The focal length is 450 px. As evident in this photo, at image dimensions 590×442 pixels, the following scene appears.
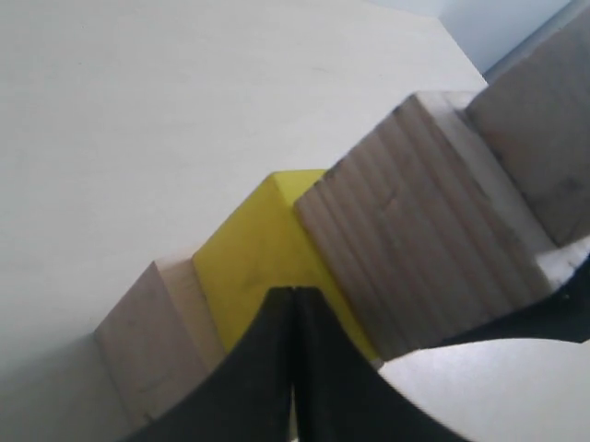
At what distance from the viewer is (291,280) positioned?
0.13 m

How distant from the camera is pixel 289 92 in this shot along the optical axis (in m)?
0.43

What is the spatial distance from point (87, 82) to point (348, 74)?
30.5 centimetres

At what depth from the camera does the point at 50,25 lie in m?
0.30

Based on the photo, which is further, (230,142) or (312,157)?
(312,157)

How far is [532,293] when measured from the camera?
0.10 meters

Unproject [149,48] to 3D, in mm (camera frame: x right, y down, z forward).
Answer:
(-107, -114, 343)

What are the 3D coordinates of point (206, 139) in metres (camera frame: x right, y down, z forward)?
(-0.063, -0.044, 0.327)

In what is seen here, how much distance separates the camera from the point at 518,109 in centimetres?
10.1

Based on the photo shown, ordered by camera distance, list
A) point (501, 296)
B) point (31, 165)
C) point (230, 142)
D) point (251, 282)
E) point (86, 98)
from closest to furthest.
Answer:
1. point (501, 296)
2. point (251, 282)
3. point (31, 165)
4. point (86, 98)
5. point (230, 142)

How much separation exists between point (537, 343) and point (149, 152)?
1.338 ft

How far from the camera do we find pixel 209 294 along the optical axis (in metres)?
0.16

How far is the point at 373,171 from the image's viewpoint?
109 millimetres

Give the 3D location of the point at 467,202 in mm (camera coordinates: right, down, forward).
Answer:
(38, 0, 98)

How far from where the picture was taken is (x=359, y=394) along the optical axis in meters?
0.07

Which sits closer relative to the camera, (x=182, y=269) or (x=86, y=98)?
(x=182, y=269)

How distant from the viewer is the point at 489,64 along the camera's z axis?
47.72 inches

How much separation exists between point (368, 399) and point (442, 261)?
46 millimetres

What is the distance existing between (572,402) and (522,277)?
435mm

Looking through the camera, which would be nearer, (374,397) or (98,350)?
(374,397)

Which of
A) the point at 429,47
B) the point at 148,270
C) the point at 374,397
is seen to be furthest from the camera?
the point at 429,47

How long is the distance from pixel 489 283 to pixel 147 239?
200mm

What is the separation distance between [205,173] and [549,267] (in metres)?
0.24
